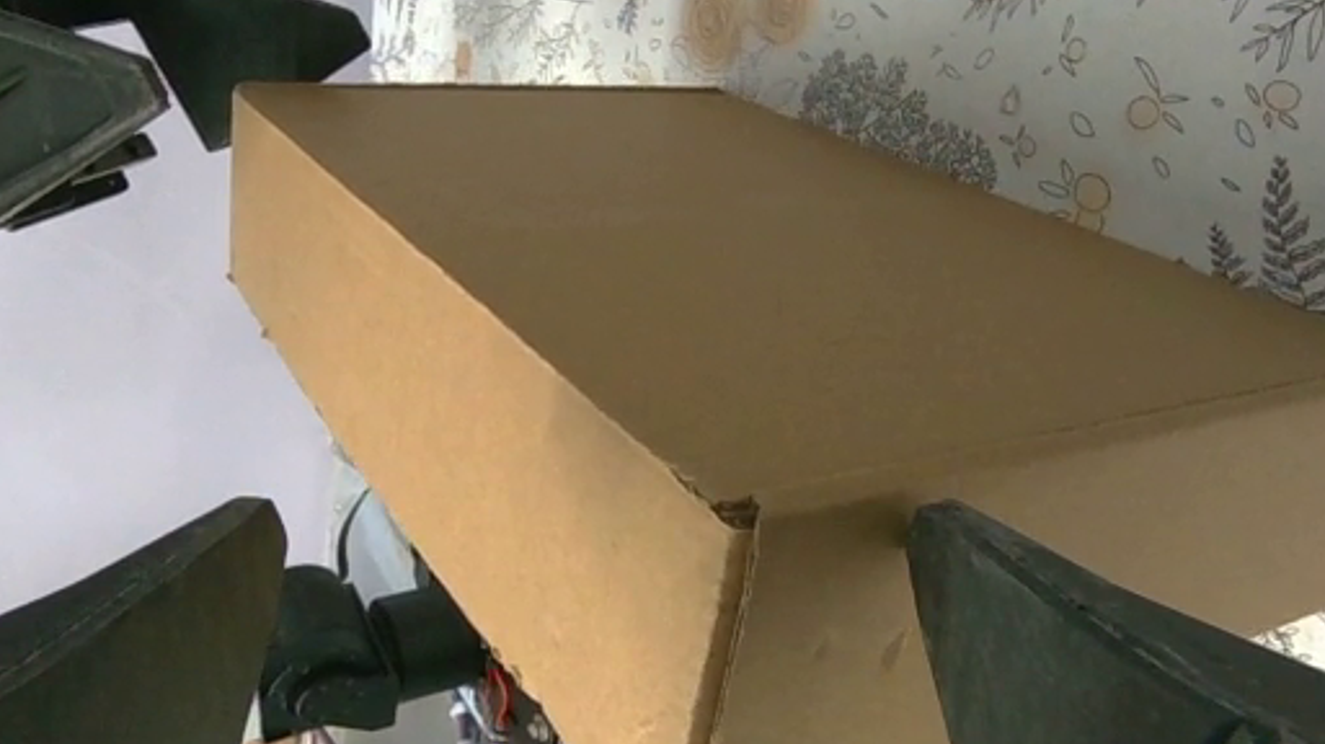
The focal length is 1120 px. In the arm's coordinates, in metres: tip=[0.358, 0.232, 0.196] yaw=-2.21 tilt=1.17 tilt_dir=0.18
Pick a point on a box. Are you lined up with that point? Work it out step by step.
Box: pixel (670, 334)
Where the gripper would land if it went straight down: (640, 500)
Offset right in the image ≈ -0.031 m (measured in the arm's xy plane; from this camera angle, the point appears right of the landing spot)
Offset up in the image ≈ 0.016 m
Image right, in the arm's axes = (cos(yaw), sin(yaw)) = (cos(-2.21), sin(-2.21)) = (-0.597, -0.803)
Image up, in the arm's axes = (-sin(yaw), cos(yaw)) = (0.803, -0.597)
Move = offset right * image right + offset up * image up = -0.031 * (-0.597, -0.803) + 0.016 * (0.803, -0.597) = (0.031, 0.015) m
Goal = tip + move = (0.358, 0.232) + (0.031, 0.015) = (0.389, 0.247) m
Distance to move = sqrt(0.031^2 + 0.015^2) = 0.034 m
Lined up (within 0.02 m)? 0.034 >= 0.02, so no
